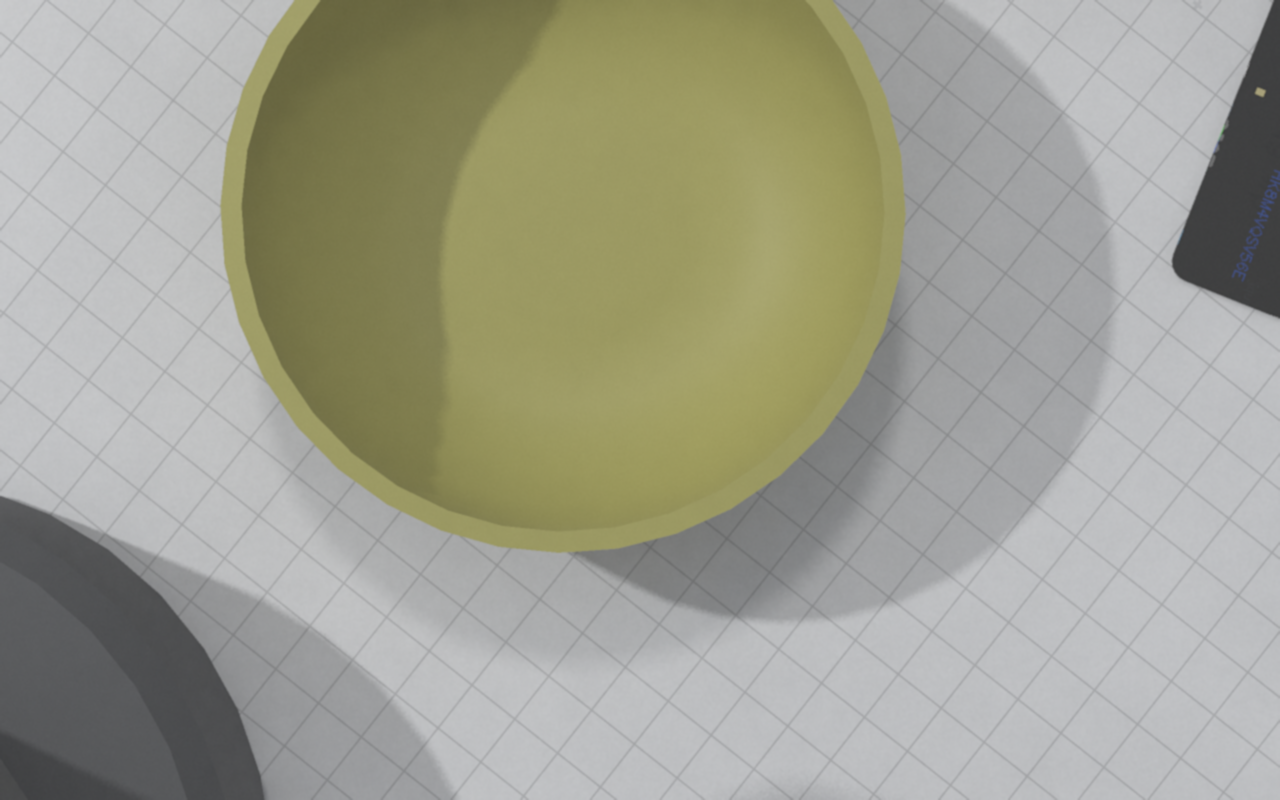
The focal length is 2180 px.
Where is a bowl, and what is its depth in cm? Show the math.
Position in the image: (562, 251)
Opposite edges: (227, 276), (898, 276)
Span in pixels = 898 - 227 = 671 px
Actual span ≈ 9.5 cm
Depth = focal length × actual span / span in pixels = 2180 × 9.5 / 671 = 30.9 cm
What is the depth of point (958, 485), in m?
0.335
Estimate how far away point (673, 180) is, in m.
0.332
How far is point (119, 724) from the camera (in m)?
0.299
